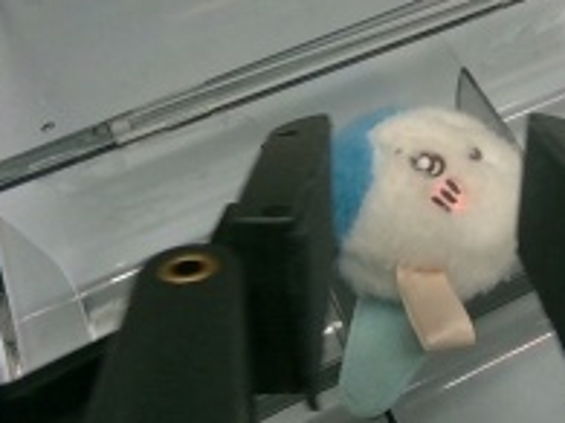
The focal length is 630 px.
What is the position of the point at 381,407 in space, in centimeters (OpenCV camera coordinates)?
(1.9, 3.8, 12.1)

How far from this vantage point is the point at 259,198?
0.287 ft

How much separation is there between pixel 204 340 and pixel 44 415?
21 millimetres

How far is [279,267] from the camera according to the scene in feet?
0.274

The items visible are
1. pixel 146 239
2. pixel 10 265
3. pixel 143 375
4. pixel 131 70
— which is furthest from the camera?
pixel 131 70

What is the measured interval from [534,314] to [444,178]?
5.2cm

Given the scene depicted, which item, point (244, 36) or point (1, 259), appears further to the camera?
point (244, 36)

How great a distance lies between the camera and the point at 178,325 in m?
0.070

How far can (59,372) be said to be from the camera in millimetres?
76

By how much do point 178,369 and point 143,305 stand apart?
12 mm

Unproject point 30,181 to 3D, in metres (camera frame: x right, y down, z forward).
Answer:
(-0.054, -0.007, 0.148)

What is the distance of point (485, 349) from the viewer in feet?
0.515

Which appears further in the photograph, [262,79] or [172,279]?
[262,79]

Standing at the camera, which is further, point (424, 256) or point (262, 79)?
point (262, 79)

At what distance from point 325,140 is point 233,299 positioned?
4.1 centimetres

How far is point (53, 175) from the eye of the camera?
0.149 meters

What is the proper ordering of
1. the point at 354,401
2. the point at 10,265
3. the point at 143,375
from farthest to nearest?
the point at 10,265
the point at 354,401
the point at 143,375

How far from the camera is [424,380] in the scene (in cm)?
15.6

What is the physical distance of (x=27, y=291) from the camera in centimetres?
14.9

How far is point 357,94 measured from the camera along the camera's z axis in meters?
0.165

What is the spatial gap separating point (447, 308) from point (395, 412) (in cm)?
4.6

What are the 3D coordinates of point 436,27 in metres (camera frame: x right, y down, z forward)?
(0.039, -0.047, 0.156)

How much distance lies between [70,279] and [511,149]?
0.122m
